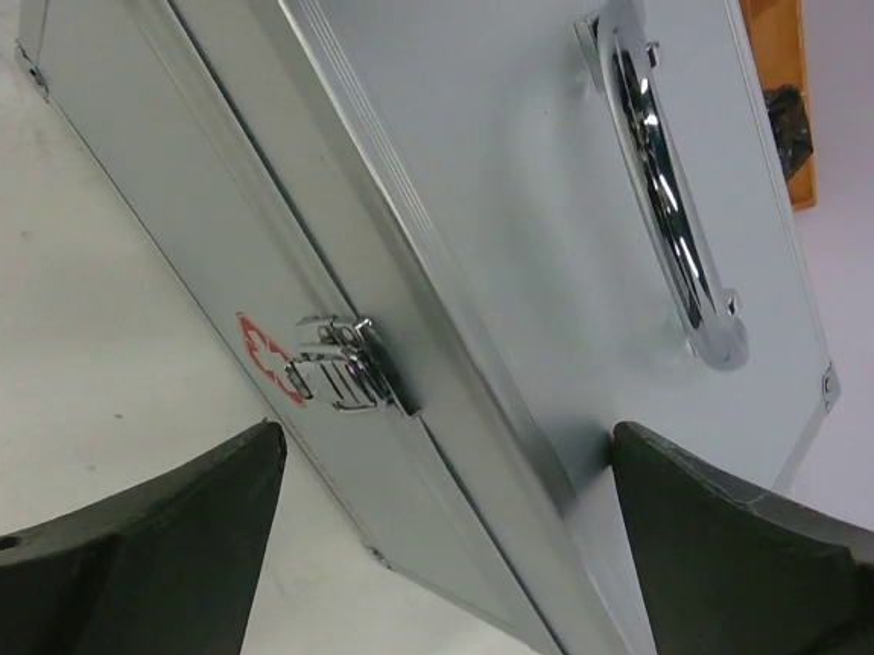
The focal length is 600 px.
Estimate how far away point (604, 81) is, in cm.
14.1
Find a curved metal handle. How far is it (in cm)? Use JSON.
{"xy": [706, 307], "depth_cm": 14.1}
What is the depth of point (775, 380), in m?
0.21
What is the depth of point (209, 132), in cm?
13.8
